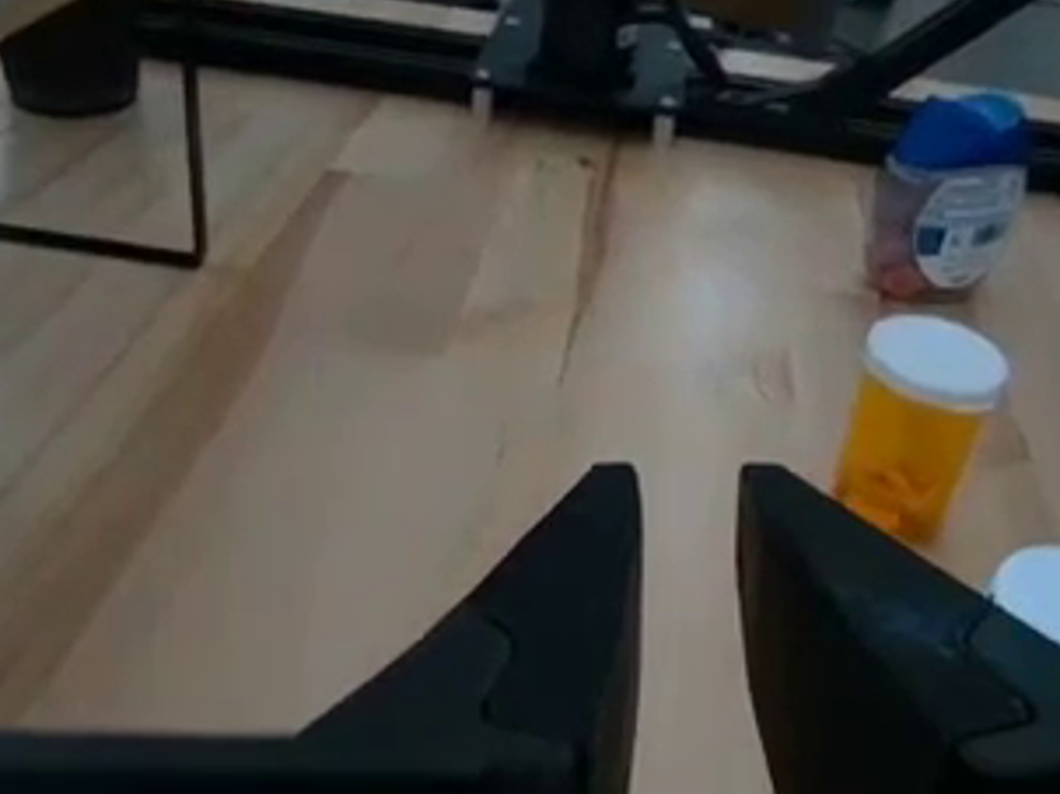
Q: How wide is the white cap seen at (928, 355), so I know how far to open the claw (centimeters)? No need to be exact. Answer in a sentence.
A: Edge to edge, the white cap seen at (928, 355) spans 4 centimeters.
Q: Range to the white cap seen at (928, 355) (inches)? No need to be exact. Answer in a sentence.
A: The z-distance from the camera to the white cap seen at (928, 355) is 14 inches.
